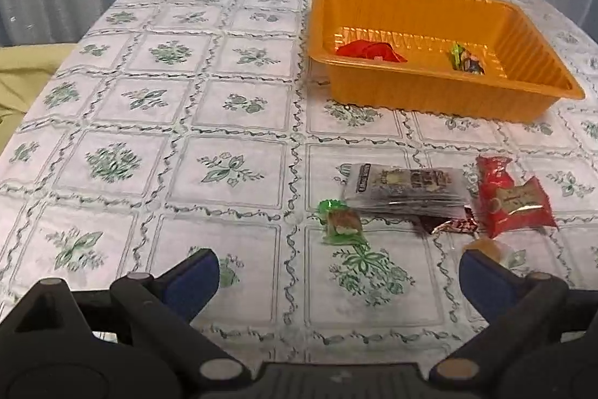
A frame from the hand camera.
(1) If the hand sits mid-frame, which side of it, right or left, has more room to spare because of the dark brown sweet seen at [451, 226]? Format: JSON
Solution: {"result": "left"}
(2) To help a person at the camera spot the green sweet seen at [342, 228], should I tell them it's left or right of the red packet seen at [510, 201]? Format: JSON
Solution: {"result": "left"}
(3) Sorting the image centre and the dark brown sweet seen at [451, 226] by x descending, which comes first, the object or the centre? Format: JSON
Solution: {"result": "the object"}
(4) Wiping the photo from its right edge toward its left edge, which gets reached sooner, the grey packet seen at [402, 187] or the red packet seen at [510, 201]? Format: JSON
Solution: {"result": "the red packet"}
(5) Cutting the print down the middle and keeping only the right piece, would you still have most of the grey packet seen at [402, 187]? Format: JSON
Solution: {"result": "yes"}
